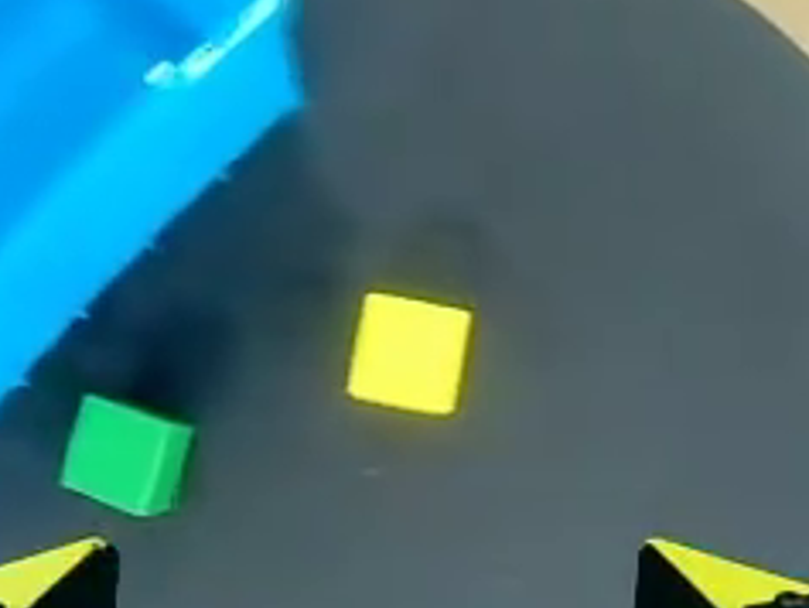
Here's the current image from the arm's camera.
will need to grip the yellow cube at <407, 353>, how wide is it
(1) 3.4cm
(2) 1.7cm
1
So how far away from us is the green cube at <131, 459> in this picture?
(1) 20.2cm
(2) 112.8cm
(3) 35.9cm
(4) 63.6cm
1
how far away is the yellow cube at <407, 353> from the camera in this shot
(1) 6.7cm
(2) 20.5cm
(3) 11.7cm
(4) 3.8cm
2
